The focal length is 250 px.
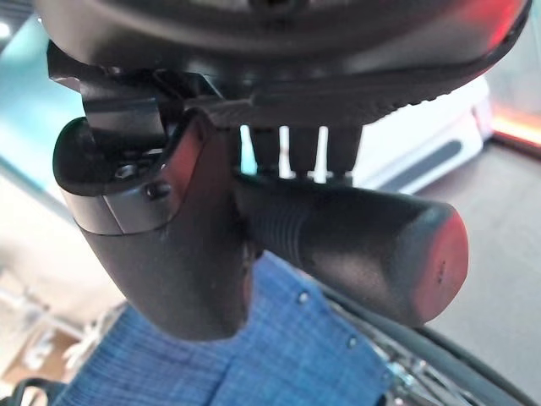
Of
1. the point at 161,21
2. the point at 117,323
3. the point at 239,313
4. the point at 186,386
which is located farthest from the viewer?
the point at 186,386

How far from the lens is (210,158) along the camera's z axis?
2.66 inches

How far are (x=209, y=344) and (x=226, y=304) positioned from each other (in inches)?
4.19

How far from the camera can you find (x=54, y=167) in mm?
60

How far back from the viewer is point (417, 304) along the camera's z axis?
0.061 m

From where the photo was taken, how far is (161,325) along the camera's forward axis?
0.259 ft

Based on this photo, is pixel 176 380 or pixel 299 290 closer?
pixel 176 380

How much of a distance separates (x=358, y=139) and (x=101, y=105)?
0.320 ft

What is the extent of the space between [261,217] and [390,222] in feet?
0.135

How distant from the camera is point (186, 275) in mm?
70

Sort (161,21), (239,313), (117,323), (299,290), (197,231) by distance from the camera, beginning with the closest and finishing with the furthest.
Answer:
(161,21)
(197,231)
(239,313)
(117,323)
(299,290)

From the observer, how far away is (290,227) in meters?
0.081

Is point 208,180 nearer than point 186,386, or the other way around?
point 208,180

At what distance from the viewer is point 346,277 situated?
6.8cm

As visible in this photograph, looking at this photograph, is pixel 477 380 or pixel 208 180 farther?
pixel 477 380

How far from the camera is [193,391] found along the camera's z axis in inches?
6.35

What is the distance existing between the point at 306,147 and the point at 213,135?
5.8 centimetres

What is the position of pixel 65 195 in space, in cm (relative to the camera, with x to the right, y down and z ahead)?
(-4.5, -0.3, 5.7)

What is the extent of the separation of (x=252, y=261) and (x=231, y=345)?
0.386 feet

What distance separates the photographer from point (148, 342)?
0.136m

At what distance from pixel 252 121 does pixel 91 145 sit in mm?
44

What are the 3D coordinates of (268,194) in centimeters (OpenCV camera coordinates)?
(0.0, -0.6, 9.2)

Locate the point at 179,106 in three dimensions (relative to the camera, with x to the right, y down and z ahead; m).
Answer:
(-0.022, -0.025, 0.063)
